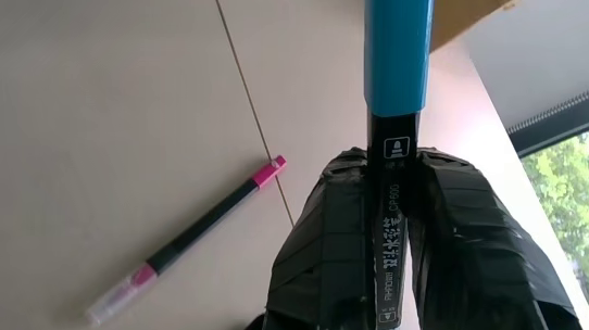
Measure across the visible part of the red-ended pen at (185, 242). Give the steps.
True size ≈ 14.5 cm
Edges: (90, 321), (285, 161)
Apparent size = √((285 - 90)² + (321 - 161)²) = 252 px
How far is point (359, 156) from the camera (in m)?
0.098
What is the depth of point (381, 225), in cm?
9.6
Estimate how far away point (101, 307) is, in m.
0.201
